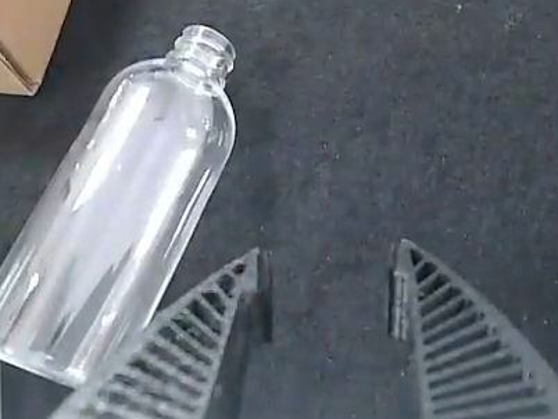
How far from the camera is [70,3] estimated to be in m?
0.240

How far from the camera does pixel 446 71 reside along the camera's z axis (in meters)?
0.205

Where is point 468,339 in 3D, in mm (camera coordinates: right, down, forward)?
(31, 21, 103)

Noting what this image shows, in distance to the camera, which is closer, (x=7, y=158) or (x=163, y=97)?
(x=163, y=97)

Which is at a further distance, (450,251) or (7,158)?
(7,158)

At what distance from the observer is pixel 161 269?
173 mm

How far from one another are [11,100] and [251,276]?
14.8 centimetres

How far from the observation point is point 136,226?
16.7cm

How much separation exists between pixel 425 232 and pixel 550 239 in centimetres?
3.6

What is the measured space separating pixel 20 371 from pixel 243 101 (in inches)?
4.20

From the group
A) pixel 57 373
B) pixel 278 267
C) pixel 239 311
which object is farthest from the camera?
pixel 278 267

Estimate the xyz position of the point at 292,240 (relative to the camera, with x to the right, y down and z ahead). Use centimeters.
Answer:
(0.4, 1.0, 19.3)

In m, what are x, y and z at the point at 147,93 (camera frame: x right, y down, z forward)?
(-0.036, -0.032, 0.177)

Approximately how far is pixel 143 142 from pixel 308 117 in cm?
5.9

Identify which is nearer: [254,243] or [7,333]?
[7,333]

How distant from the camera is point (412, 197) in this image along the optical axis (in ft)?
0.627

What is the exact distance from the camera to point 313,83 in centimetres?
21.1

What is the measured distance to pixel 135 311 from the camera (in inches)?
6.54

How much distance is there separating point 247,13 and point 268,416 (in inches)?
5.42

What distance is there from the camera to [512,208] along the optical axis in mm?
185

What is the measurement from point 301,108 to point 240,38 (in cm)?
3.7

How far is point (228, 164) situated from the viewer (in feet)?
0.674

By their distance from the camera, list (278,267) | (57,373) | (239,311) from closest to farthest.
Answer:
1. (239,311)
2. (57,373)
3. (278,267)
